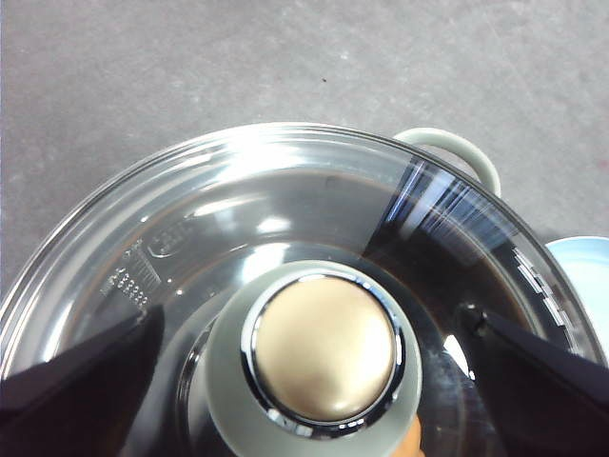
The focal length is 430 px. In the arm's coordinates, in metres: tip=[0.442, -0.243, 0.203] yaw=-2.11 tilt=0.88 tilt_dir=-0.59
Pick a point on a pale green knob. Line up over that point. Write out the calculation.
Pale green knob: pixel (318, 355)
Spot straight below the gripper: (311, 316)
Offset right in the image ≈ 0.002 m
Offset up in the image ≈ -0.013 m
Image right, in the arm's axes = (cos(yaw), sin(yaw)) = (cos(-2.11), sin(-2.11)) = (-0.513, -0.858)
Image up, in the arm's axes = (-sin(yaw), cos(yaw)) = (0.858, -0.513)
Move = offset right × image right + offset up × image up = 0.002 × (-0.513, -0.858) + (-0.013) × (0.858, -0.513) = (-0.012, 0.005) m
Goal = tip + move = (0.442, -0.243) + (-0.012, 0.005) = (0.430, -0.238) m
Length of the move = √((-0.012)² + 0.005²) = 0.013 m
Lined up already (within 0.02 m)? 0.013 < 0.02, so yes
